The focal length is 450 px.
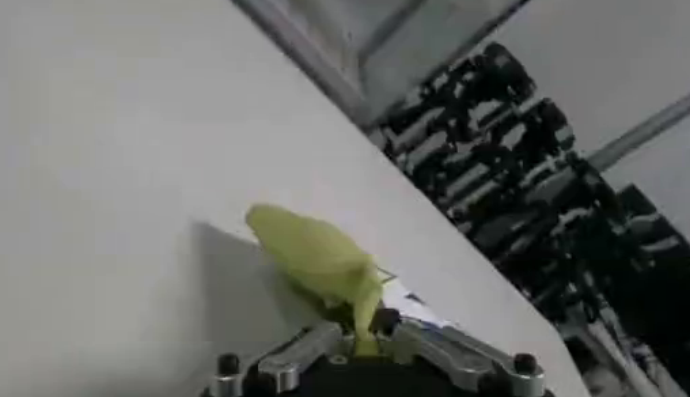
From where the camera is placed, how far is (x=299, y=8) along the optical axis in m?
1.101

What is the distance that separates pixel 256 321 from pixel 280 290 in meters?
0.036

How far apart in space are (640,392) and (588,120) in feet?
3.349

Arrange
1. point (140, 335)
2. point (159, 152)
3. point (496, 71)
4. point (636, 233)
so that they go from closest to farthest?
point (140, 335) → point (159, 152) → point (496, 71) → point (636, 233)

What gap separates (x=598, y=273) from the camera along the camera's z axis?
1544 mm

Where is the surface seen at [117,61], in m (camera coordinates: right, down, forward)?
(-0.145, -0.087, 0.282)

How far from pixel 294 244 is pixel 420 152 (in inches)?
38.78

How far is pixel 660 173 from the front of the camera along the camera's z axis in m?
1.960

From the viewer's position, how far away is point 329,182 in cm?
43.7

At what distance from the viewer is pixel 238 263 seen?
0.259 meters

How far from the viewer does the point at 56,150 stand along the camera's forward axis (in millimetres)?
205

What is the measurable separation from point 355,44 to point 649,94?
1.229 m

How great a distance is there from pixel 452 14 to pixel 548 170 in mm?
828

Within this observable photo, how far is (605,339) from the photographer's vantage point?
5.506ft

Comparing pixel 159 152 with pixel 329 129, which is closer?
pixel 159 152

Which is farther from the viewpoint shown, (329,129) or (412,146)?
(412,146)

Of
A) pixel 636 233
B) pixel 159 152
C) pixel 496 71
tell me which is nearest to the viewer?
pixel 159 152

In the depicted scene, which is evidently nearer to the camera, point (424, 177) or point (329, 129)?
point (329, 129)

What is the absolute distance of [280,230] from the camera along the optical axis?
0.268 meters

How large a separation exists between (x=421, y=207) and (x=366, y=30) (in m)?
0.843

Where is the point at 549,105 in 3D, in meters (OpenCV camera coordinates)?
(0.560, -0.255, 1.240)

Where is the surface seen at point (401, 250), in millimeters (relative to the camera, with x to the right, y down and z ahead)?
(60, 56, 480)

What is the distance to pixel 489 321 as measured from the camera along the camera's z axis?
1.878ft
